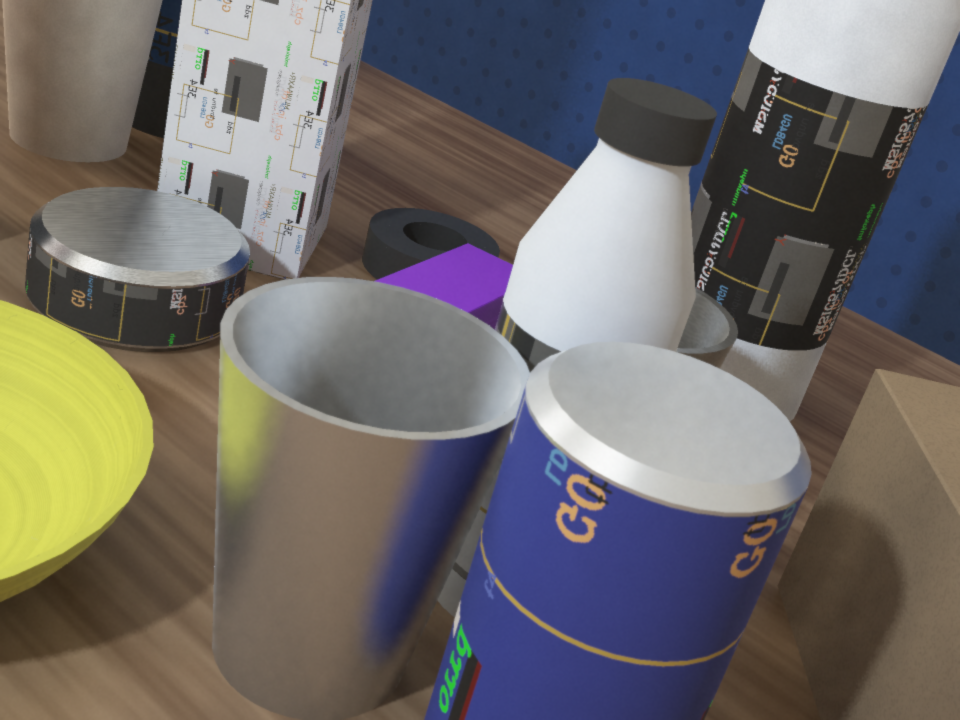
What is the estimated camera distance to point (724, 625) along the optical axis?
26.9 cm

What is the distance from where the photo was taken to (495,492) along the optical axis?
28.5cm

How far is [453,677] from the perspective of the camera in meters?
0.298

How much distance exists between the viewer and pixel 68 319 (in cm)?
46.6

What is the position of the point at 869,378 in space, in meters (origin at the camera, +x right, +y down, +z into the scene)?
(0.197, 0.009, 0.624)

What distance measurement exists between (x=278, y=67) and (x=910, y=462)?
0.301m

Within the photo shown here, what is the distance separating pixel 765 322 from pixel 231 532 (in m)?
0.283

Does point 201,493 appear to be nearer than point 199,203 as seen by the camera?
Yes

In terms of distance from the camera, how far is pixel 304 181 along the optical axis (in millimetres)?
537

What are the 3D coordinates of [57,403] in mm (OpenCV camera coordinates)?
(-135, 14, 395)

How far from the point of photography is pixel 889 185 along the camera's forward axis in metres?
0.505

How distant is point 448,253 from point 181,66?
13.8 cm

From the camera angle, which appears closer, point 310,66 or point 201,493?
point 201,493

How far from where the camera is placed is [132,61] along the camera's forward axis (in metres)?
0.605

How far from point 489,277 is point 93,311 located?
153 millimetres

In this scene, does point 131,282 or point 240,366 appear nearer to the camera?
point 240,366

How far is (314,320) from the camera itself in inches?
13.40
